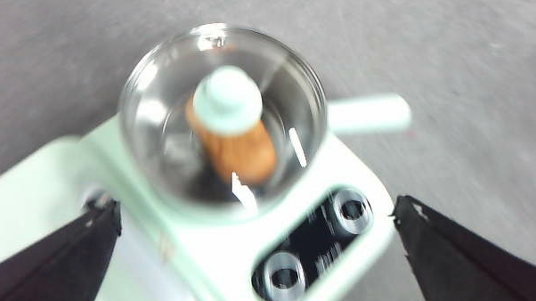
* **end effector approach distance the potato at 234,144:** 172 millimetres
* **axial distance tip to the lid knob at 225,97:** 152 millimetres
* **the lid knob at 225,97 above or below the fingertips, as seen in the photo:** above
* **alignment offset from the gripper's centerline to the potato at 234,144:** left: 20 millimetres, then down: 58 millimetres
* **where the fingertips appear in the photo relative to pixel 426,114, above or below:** below
